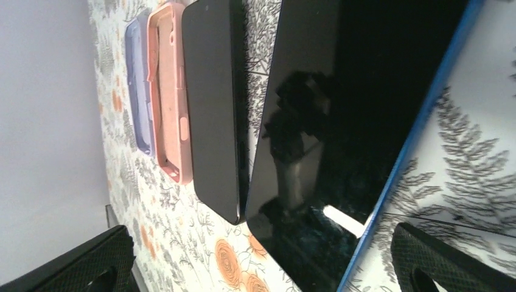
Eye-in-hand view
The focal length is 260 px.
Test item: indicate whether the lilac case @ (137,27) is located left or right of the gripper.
Left, as far as I can tell.
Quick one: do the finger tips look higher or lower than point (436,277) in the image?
The finger tips are higher in the image.
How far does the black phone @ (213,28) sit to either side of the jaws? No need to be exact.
Probably 0.03 m to the left.
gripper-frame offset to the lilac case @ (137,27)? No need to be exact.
It's 0.15 m to the left, 0.07 m up and 0.26 m forward.
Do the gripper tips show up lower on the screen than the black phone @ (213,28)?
Yes.
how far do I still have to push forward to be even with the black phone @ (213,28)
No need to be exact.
About 0.10 m, forward only.
